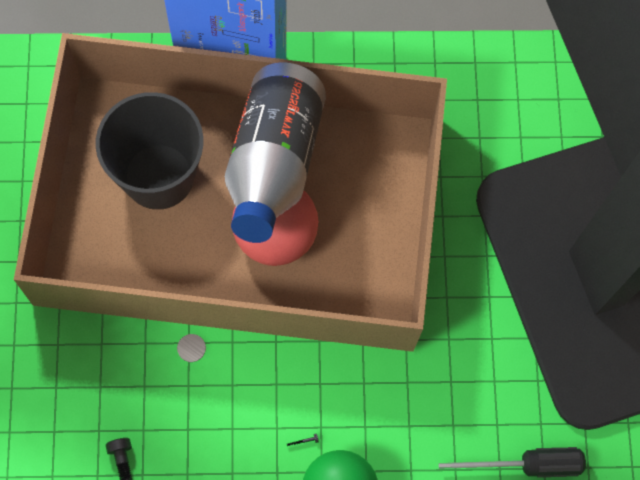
Q: Judge whether the screwdriver seen at 537,462 lies more than 2000 millimetres away from the camera.
(A) Yes
(B) No
A: B
Q: distance from camera to the cup seen at 151,148?
(A) 1545 millimetres
(B) 1055 millimetres
(C) 3313 millimetres
(D) 2262 millimetres
A: B
Q: What's the distance to the spot at pixel 517,301 from the camera position?
(A) 483 millimetres
(B) 1022 millimetres
A: B
Q: how far apart the bolt seen at 120,456 and the screwdriver seen at 537,462
(A) 311 millimetres
(B) 92 millimetres
(C) 169 millimetres
(D) 50 millimetres
A: A
Q: For this image, determine the depth of the bottle seen at 273,147.
(A) 2039 millimetres
(B) 934 millimetres
A: B
Q: For this image, determine the depth of the bolt seen at 120,456.
(A) 973 millimetres
(B) 488 millimetres
A: A
Q: Q: distance between the cup seen at 151,148 and the bottle seen at 273,147?
(A) 341 millimetres
(B) 159 millimetres
A: B
